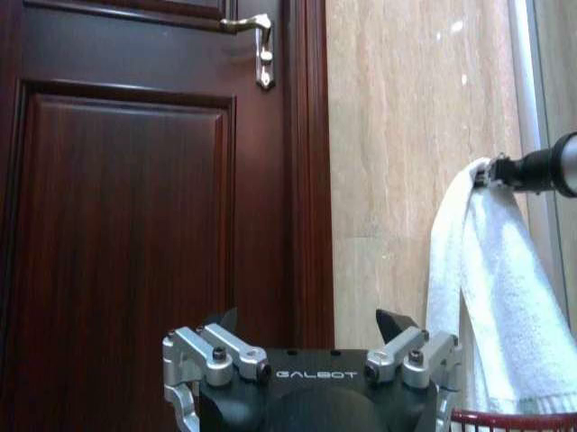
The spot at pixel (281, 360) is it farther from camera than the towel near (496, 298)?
no
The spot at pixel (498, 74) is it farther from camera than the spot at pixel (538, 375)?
yes
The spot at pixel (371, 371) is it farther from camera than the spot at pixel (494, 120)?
no
